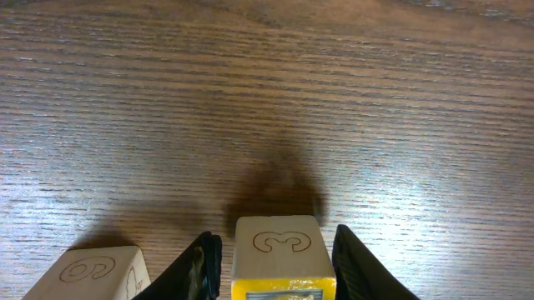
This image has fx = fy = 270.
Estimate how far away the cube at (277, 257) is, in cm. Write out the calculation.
Physical size ≈ 2.8 cm
Opposite edges: (234, 257), (329, 257)
Size in the image = 329 - 234 = 95 px
Depth = focal length · physical size / size in the image = 270 · 2.8 / 95 = 8.0 cm
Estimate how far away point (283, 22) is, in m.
0.08
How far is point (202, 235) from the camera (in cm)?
8.6
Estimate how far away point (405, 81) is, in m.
0.09
